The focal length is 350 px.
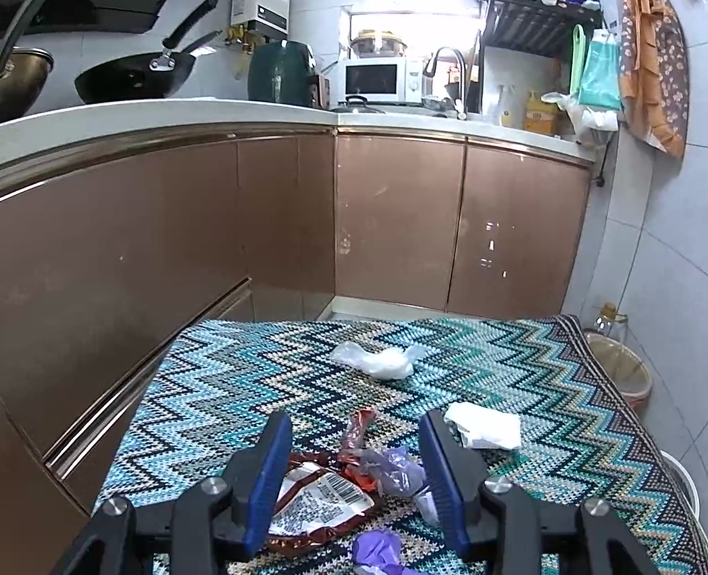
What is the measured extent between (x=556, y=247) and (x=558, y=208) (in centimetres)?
14.3

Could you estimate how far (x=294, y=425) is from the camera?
31.1 cm

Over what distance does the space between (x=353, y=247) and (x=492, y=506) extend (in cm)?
124.6

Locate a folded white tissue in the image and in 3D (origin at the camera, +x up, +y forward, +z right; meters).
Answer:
(485,426), at (-0.127, 0.287, 0.124)

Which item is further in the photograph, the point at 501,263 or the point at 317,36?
the point at 317,36

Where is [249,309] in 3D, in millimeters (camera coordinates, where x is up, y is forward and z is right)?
(-46, 766, -239)

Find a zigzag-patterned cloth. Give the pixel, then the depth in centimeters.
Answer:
(558, 367), 39.2 centimeters

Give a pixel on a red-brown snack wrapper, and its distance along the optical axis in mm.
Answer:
[319, 504], 219 mm

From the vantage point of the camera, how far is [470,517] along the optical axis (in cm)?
6.3

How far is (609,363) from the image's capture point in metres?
0.787

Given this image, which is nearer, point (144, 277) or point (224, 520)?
point (224, 520)

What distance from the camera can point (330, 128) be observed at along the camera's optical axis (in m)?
1.084

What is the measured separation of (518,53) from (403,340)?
5.332 ft

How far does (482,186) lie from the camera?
1.070m

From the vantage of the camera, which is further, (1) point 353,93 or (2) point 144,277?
(1) point 353,93

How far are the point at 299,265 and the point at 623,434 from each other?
90.1 centimetres

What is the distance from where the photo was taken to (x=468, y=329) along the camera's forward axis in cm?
45.8

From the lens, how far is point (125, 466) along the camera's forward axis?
0.238 meters

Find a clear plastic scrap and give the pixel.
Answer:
(378, 359)

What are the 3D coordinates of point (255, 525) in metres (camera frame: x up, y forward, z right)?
(-0.054, 0.064, -0.023)

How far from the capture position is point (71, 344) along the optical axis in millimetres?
317
